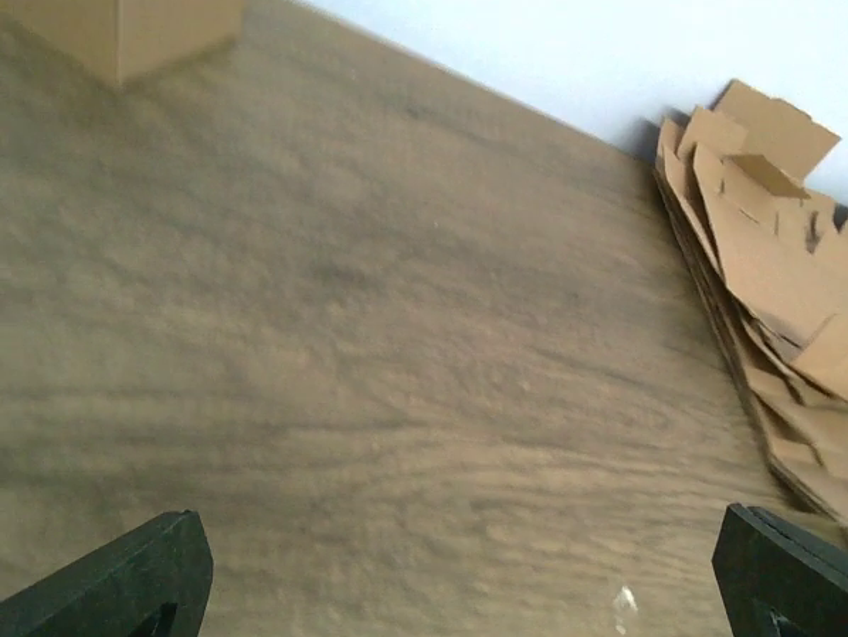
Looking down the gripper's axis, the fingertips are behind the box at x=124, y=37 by 25.5cm.
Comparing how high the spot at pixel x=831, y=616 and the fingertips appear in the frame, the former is lower.
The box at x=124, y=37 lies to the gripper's left.
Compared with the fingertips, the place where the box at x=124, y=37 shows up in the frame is higher.
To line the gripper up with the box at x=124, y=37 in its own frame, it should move 17.6cm to the left and 9.5cm up.
